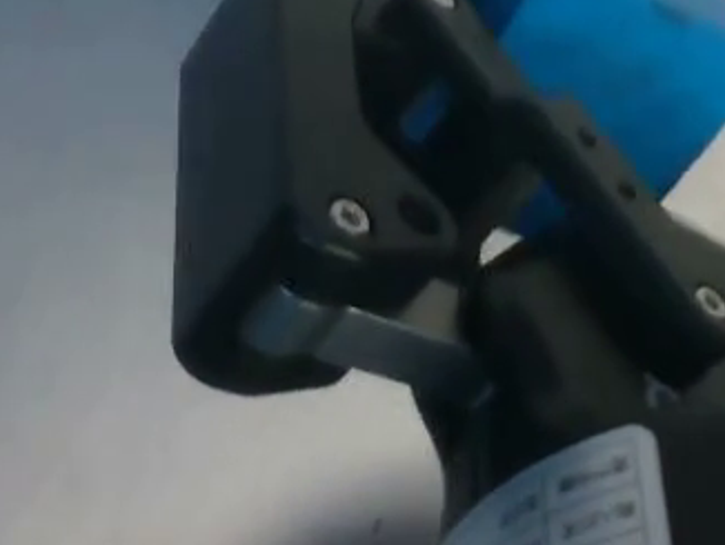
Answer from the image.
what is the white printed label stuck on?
the black mechanical assembly
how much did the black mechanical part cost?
Can't tell its price from the photo.
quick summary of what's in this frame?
A blurry close-up of a black mechanical assembly with silver screws and a printed white label, with something bright blue behind it and a plain pale grey surface in the background.
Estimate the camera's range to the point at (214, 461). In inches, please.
13.0
